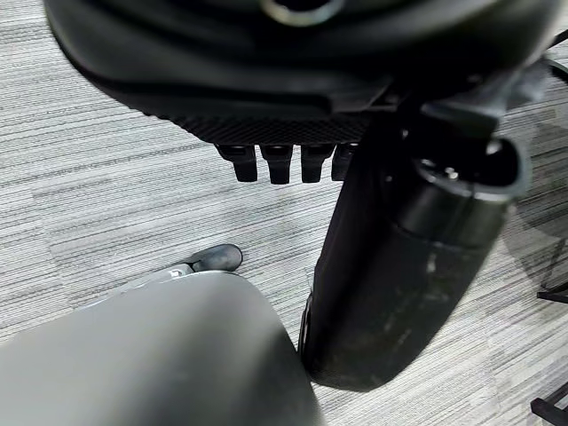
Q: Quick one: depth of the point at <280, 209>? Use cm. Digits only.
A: 62.8
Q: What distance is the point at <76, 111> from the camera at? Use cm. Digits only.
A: 52.7
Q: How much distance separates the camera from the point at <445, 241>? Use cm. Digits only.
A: 4.3
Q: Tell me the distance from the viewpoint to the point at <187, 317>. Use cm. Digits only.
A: 8.3
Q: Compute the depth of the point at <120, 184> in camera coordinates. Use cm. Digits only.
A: 54.4
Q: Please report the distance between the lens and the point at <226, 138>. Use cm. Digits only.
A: 8.3
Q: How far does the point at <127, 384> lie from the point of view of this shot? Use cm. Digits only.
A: 10.6
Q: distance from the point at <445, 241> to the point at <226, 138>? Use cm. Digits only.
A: 6.7
